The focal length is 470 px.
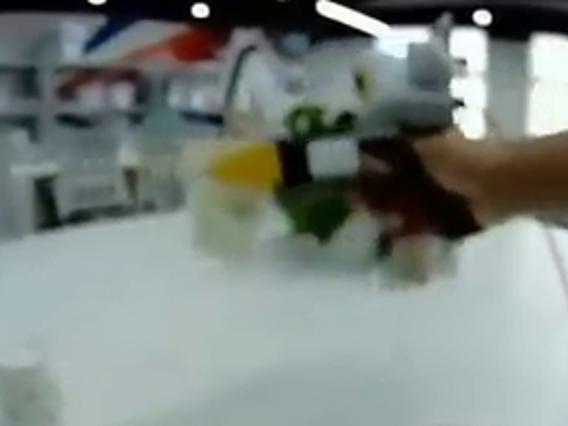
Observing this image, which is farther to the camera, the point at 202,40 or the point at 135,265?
the point at 202,40

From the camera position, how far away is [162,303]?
669 millimetres

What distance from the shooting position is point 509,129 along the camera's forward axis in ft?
16.997

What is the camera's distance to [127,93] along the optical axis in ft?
17.848

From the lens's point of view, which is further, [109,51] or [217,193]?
[109,51]

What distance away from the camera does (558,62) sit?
4.680 metres

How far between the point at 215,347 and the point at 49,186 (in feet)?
8.448

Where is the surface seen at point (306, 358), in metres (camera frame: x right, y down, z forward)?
(0.029, 0.168, 0.534)

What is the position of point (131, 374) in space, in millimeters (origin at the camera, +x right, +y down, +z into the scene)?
(-161, 170, 461)

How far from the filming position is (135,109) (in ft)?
18.144

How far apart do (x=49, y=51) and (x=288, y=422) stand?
214.83 inches

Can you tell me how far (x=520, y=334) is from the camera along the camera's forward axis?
654 millimetres

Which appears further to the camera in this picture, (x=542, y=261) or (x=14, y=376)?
(x=542, y=261)

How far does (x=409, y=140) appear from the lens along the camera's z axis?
32.7 centimetres

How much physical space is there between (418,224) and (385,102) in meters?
0.100

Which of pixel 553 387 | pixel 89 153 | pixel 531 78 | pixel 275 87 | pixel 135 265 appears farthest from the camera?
pixel 531 78

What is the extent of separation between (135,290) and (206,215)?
0.434m

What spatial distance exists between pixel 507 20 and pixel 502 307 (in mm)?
5558

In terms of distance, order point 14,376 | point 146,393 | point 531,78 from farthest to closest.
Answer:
point 531,78 → point 146,393 → point 14,376

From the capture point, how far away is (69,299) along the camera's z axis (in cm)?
65.7

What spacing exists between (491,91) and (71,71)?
4928 millimetres

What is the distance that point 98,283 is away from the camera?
28.88 inches

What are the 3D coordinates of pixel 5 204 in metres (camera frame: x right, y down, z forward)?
(-0.666, -0.047, 1.007)
